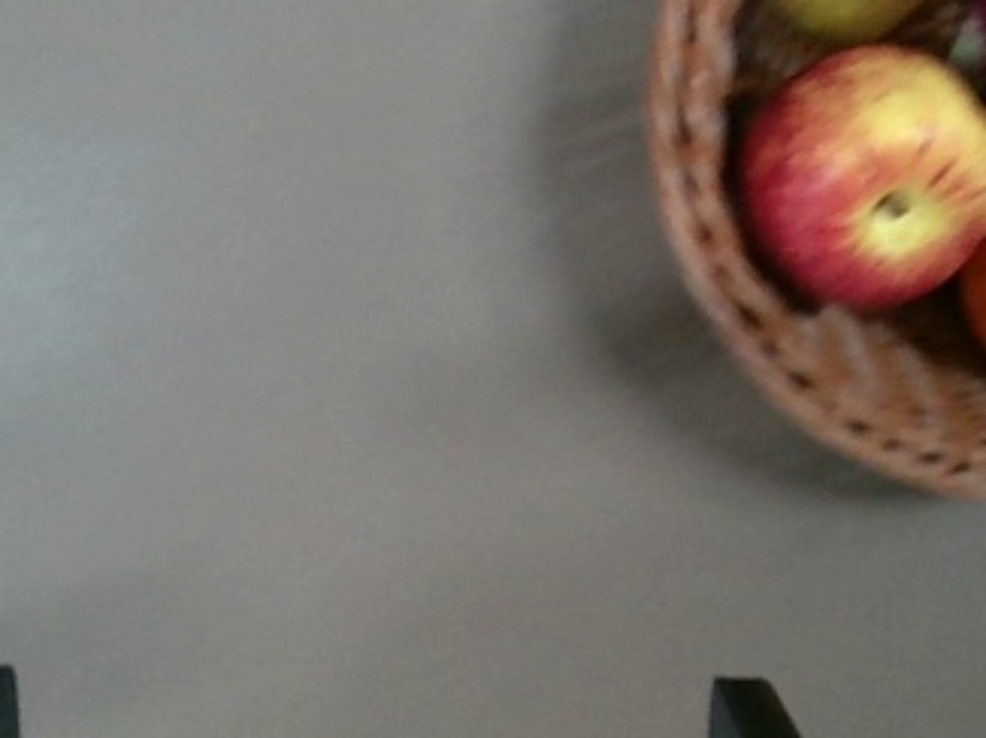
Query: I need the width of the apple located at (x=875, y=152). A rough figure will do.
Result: 0.07 meters
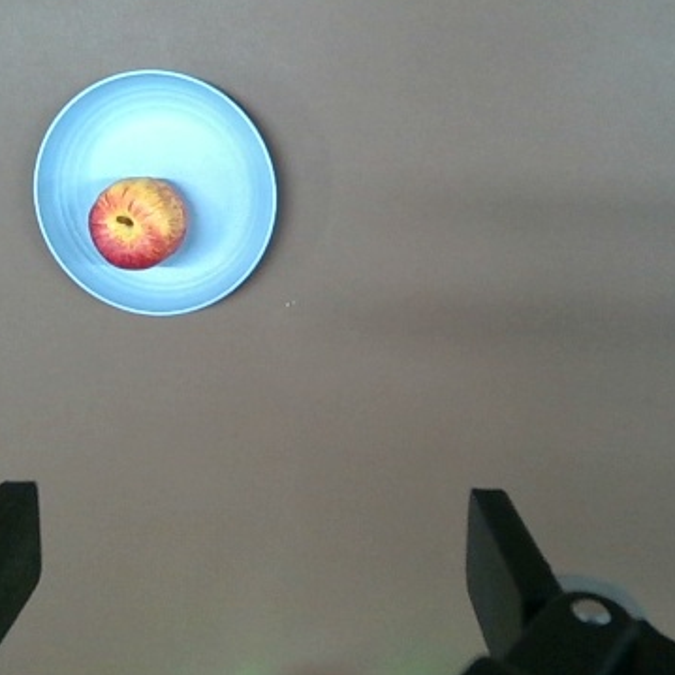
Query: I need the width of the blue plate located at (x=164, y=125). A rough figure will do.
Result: 0.20 meters
